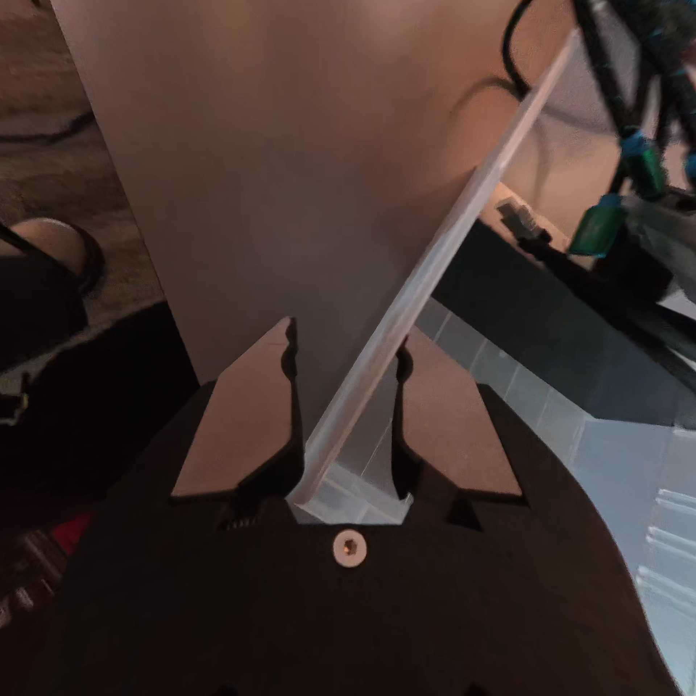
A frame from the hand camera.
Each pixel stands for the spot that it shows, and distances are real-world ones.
Going straight from the spot at pixel (222, 128) to the spot at pixel (114, 416) covers 0.263 metres.
The Euclidean distance from the spot at pixel (218, 133) to the spot at pixel (223, 316) measures 0.123 metres.
The distance between the lens and the spot at pixel (223, 316) is 0.177 metres.
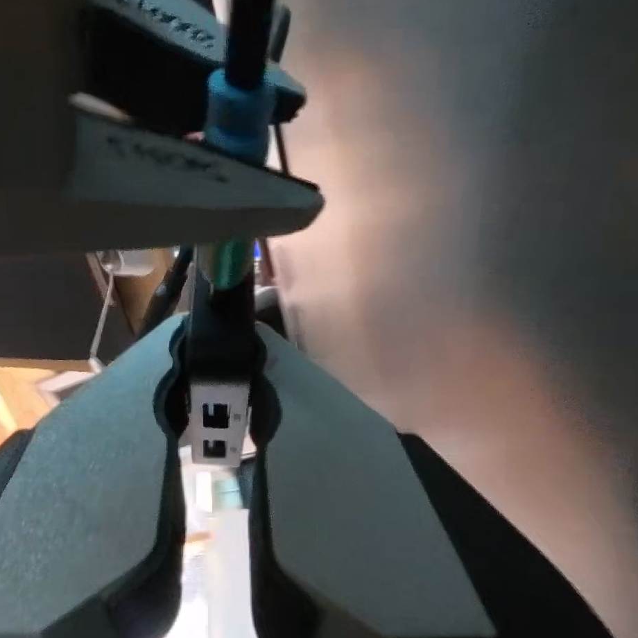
Going straight from the spot at pixel (325, 100) to the spot at pixel (541, 125) covers 0.116 metres.
The Euclidean distance from the spot at pixel (520, 292) to the spot at pixel (492, 571) measures 0.036 metres.
The distance between the lens and the spot at pixel (492, 571) is 0.074 metres.
